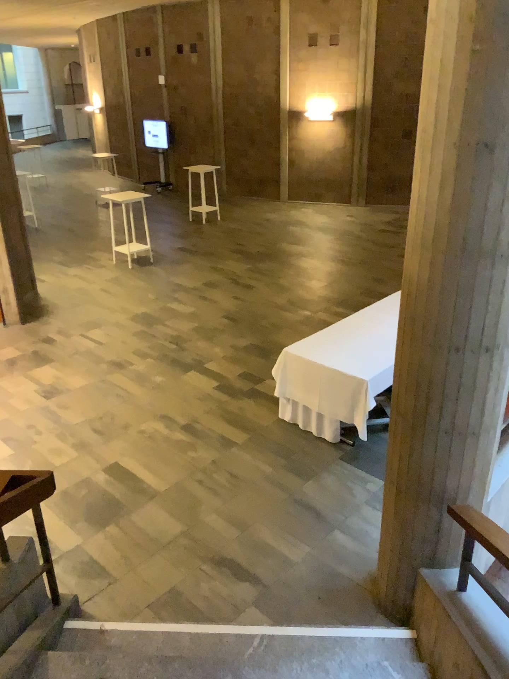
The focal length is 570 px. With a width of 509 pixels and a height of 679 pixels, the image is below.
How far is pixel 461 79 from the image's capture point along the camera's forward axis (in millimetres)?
2102

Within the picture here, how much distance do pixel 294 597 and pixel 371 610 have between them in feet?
1.50

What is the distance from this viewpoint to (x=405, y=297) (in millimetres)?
2557

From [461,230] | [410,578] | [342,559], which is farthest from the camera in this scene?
[342,559]

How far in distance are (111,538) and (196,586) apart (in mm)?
739

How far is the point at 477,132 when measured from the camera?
6.98ft

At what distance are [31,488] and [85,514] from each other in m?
1.34

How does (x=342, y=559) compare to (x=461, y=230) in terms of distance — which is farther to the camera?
(x=342, y=559)

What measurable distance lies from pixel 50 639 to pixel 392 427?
6.78 feet

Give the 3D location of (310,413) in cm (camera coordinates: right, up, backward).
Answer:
(50, -72, -496)

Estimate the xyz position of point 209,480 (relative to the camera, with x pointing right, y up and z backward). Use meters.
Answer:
(-0.35, -1.17, -4.49)

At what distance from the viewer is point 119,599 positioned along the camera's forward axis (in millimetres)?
3387

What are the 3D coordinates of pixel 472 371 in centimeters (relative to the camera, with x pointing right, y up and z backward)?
(96, -17, -250)

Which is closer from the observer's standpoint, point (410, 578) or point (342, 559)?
point (410, 578)

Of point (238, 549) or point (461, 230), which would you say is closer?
point (461, 230)

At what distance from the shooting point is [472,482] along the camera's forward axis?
9.00 ft

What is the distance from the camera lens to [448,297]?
2414mm

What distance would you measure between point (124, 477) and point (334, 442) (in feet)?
5.82

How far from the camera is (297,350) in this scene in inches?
196

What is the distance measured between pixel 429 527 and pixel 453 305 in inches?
48.0

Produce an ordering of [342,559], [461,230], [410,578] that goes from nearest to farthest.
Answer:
[461,230], [410,578], [342,559]

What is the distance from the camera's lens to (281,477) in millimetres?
4520

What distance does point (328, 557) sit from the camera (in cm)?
373
